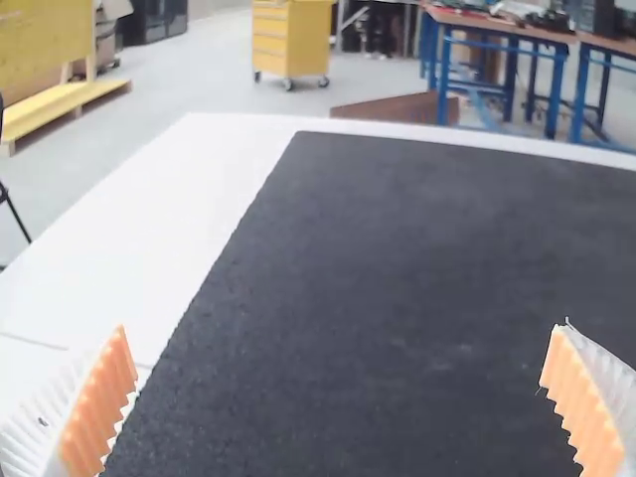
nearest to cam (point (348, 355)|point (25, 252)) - point (348, 355)
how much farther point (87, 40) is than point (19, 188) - 5.6 feet
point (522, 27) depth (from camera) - 8.2 feet
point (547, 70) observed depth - 15.7 feet
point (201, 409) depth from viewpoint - 1.2 feet
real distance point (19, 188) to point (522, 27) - 9.2 feet
